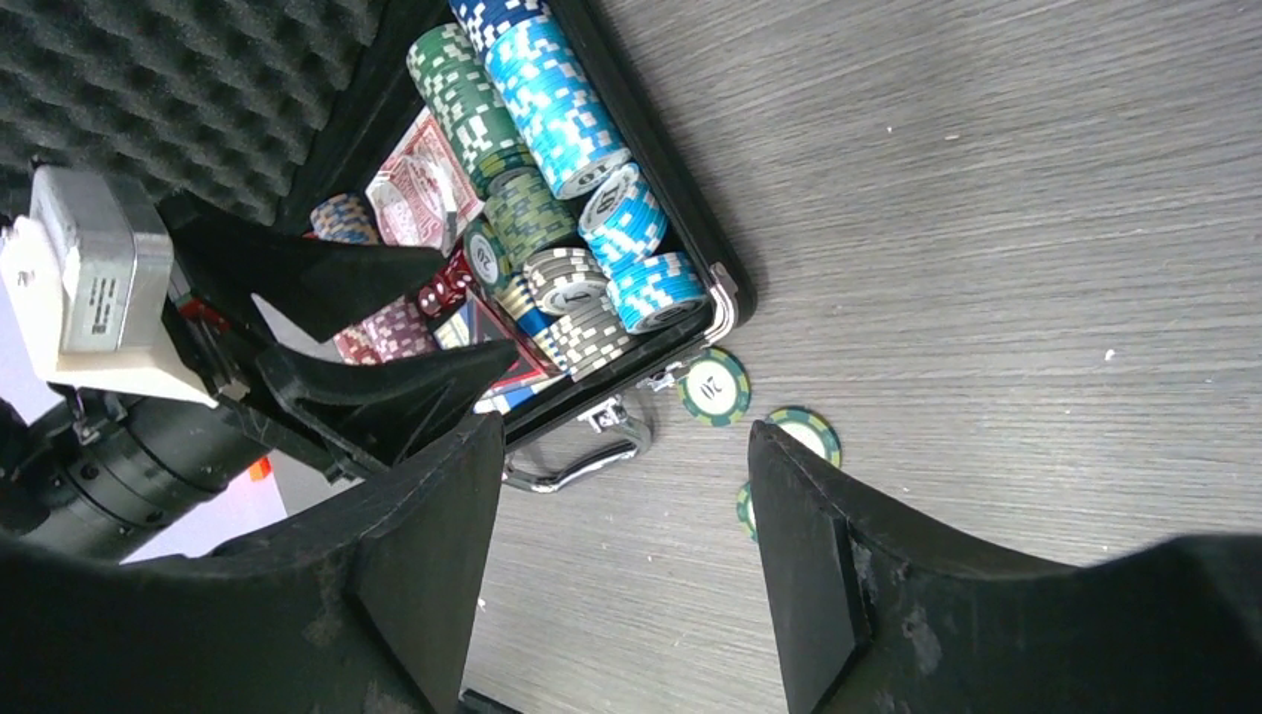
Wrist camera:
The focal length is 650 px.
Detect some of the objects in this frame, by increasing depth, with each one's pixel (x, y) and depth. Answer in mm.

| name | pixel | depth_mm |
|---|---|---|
| green poker chip | [716, 390] | 311 |
| green poker chip | [487, 258] | 327 |

